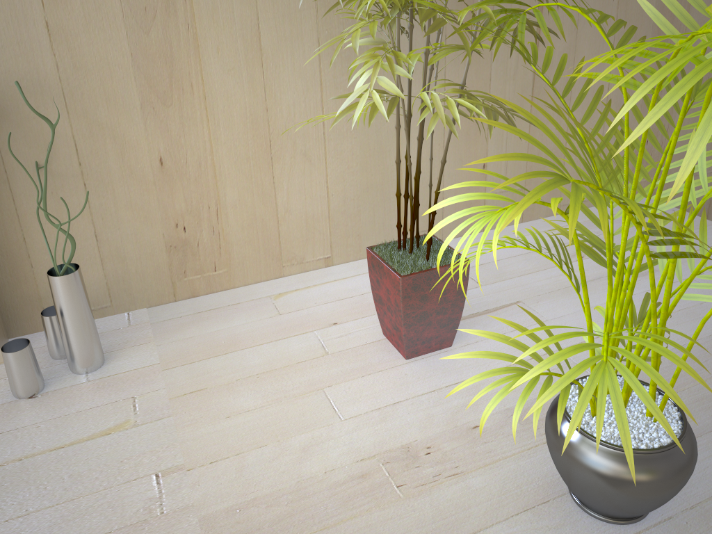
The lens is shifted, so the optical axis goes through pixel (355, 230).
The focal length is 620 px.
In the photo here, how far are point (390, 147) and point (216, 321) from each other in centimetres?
81

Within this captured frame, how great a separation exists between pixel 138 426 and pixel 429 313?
749 mm

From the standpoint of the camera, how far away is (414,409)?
4.74ft

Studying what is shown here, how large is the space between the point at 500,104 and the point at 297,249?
94cm

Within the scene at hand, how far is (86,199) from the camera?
4.86 ft

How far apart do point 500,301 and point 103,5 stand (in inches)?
54.7

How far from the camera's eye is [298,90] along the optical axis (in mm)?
1888

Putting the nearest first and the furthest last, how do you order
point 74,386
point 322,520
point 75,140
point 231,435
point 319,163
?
point 322,520
point 231,435
point 74,386
point 75,140
point 319,163

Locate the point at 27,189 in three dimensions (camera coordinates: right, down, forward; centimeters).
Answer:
(-90, -11, 168)

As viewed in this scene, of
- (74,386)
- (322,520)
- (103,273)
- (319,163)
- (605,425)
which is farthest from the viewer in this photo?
(319,163)

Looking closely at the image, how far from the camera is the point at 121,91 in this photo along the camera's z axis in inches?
66.5

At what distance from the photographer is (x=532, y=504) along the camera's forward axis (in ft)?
3.87

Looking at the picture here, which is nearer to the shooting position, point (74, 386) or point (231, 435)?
point (231, 435)

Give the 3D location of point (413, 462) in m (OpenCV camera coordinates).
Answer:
(0.12, 0.49, 1.29)

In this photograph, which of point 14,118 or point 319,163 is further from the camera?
point 319,163

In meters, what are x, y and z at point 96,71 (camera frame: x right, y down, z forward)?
(-0.69, -0.42, 1.65)

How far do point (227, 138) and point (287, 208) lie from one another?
1.01 feet

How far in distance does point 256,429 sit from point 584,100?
174 cm

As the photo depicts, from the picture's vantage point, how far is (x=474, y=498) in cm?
120

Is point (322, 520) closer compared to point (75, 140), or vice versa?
point (322, 520)

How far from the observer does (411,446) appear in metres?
1.33

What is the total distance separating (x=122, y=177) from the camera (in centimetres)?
177

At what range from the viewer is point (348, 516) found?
1170 mm
